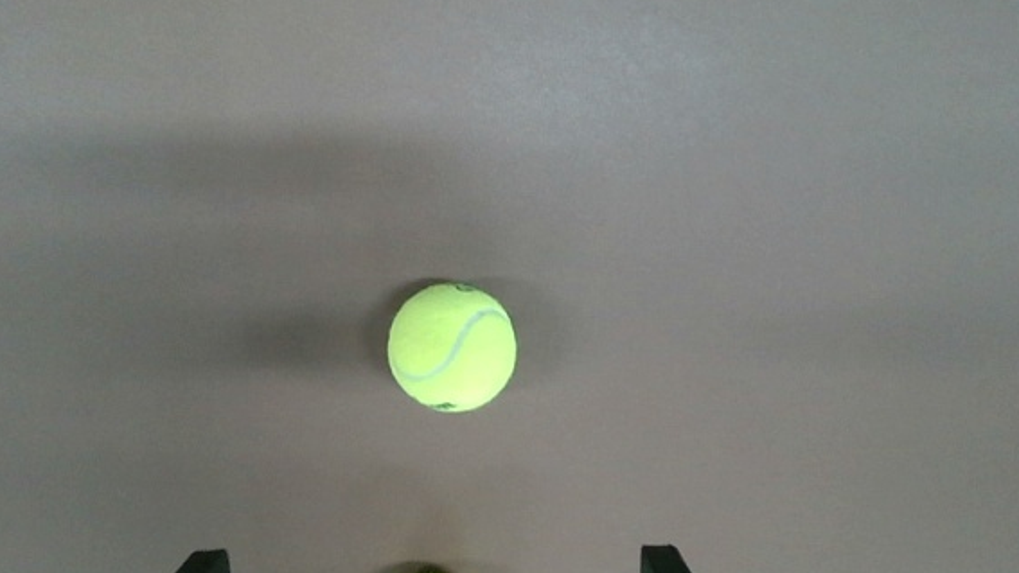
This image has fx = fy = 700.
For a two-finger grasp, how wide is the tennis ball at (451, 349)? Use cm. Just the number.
6.6
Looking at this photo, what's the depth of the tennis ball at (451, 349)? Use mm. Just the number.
353
